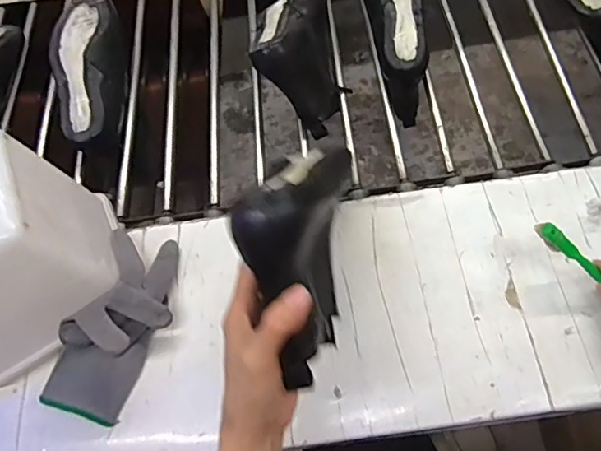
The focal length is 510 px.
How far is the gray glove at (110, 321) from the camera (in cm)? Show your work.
Endpoints: (169, 240), (74, 414)
Actual span ≈ 18.8 cm
Span in pixels = sqrt((169 - 74)^2 + (414 - 240)^2) = 198 px
Depth = focal length * actual span / span in pixels = 510 * 18.8 / 198 = 48.4 cm
